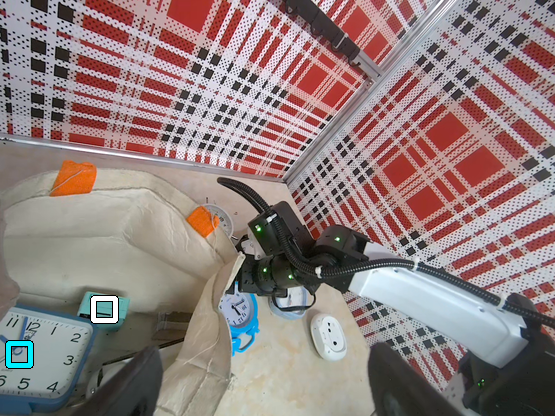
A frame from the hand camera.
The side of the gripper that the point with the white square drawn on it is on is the left.
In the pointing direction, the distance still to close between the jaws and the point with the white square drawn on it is 7.9 inches.
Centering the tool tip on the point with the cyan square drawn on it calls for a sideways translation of 11.8 inches to the left.
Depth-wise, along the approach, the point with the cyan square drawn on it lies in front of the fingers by 5.4 inches.
